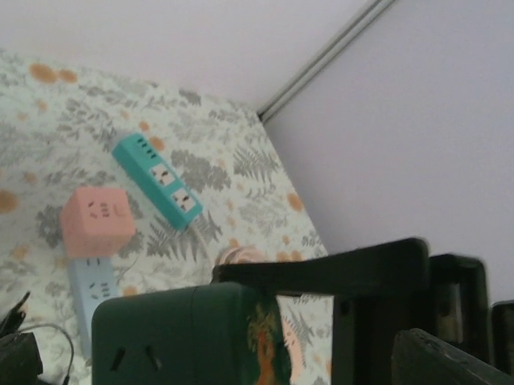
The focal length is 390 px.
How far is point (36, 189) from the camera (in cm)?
48.0
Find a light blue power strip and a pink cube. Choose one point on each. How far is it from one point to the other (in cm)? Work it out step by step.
Light blue power strip: pixel (148, 168), depth ≈ 56.9 cm
Pink cube: pixel (98, 229), depth ≈ 40.1 cm
Difference across the image ≈ 8.6 cm
Depth difference = 56.9 - 40.1 = 16.8 cm
Distance = sqrt(difference across the image^2 + depth difference^2) = sqrt(8.6^2 + 16.8^2) = 18.9 cm
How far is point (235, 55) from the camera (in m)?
0.750
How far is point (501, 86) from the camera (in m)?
0.616
